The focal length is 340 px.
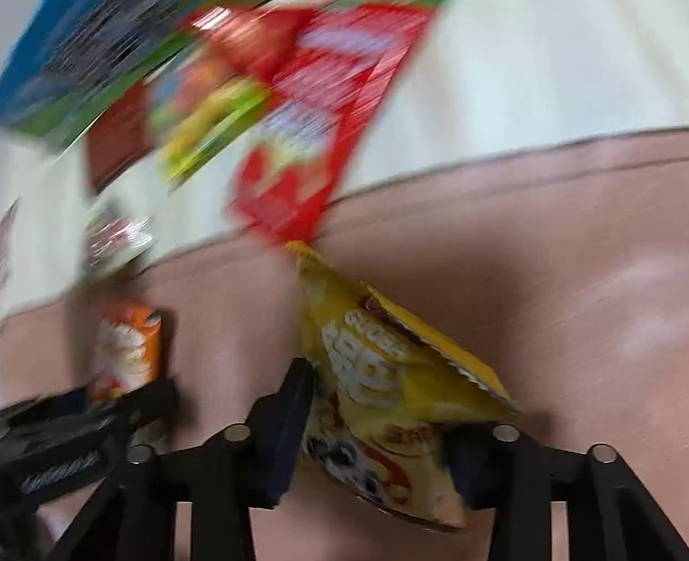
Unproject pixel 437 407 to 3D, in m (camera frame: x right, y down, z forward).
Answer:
(0.022, 0.031, 0.076)

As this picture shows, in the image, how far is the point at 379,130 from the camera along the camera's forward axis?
128mm

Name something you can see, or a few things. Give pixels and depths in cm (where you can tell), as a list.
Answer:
- orange packet (127,347)
- yellow panda packet (372,363): 8.5 cm

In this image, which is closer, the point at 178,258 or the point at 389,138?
the point at 389,138

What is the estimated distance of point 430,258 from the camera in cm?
12.1

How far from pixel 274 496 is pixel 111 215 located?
0.231 m

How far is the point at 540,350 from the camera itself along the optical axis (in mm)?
104

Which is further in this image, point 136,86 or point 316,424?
point 136,86

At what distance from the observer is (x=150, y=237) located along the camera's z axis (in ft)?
0.614

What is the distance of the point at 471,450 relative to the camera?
6.9 cm

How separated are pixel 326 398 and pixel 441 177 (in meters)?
0.087

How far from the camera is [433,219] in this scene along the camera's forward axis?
0.120 metres

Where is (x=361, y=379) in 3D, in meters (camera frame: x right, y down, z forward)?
(0.004, 0.026, 0.087)

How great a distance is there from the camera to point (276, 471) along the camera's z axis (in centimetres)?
6.9

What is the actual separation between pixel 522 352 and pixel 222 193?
15.4 cm

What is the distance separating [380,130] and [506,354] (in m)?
0.098

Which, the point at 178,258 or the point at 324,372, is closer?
the point at 324,372

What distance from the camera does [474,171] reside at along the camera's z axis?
114 millimetres
